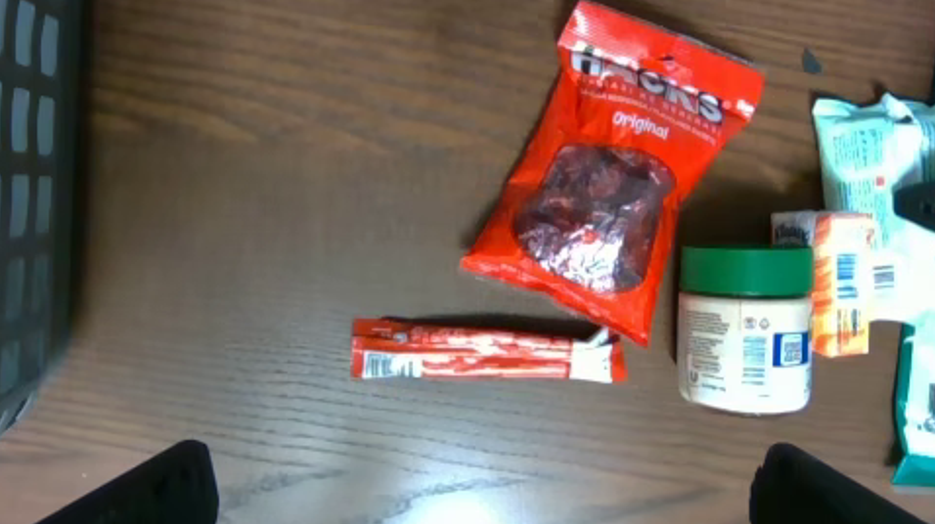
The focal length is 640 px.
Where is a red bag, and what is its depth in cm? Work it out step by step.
Position in the image: (656, 96)
Endpoints: (558, 301), (674, 34)
Apparent size = sqrt((674 - 558)^2 + (301 - 34)^2) = 291 px
True size: about 15.4 cm
Depth = focal length * true size / apparent size = 640 * 15.4 / 291 = 33.9 cm
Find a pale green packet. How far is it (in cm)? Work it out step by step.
Position in the image: (894, 143)
Endpoints: (888, 94), (907, 320)
Apparent size = sqrt((907 - 888)^2 + (320 - 94)^2) = 227 px
True size: about 13.1 cm
Depth = focal length * true size / apparent size = 640 * 13.1 / 227 = 36.9 cm
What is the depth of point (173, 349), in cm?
34.9
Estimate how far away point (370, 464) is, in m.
0.364
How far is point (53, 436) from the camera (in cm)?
34.7
